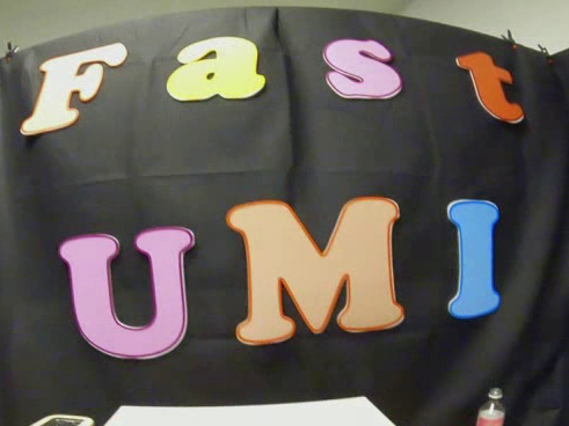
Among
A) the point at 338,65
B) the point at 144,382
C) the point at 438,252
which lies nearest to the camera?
the point at 144,382

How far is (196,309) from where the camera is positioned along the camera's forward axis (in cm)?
68.7

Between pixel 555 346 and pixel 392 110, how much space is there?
2.726ft

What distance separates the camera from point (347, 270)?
2.372ft

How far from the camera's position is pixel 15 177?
2.456 ft

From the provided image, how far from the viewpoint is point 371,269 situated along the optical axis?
2.394 ft

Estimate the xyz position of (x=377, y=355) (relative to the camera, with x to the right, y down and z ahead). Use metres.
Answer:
(0.202, 0.328, 0.704)

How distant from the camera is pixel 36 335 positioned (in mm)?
642

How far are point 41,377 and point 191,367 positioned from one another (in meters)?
0.37

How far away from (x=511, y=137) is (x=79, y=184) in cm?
110.0

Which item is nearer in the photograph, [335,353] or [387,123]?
[335,353]

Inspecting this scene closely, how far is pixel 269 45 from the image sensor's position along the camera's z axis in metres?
0.90

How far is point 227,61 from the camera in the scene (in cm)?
87.8

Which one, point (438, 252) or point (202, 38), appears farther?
point (202, 38)

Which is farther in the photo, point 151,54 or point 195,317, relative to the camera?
point 151,54

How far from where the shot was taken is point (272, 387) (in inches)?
26.24

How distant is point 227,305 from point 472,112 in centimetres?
82.8

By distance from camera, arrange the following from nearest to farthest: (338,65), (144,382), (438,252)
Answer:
(144,382) < (438,252) < (338,65)

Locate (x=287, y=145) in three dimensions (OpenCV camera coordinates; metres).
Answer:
(0.010, -0.168, 0.795)

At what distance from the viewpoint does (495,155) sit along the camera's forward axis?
33.35 inches

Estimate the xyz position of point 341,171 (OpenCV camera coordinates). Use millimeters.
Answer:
(121, -102, 785)

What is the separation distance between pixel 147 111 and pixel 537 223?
3.292ft

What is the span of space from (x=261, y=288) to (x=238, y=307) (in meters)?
0.06
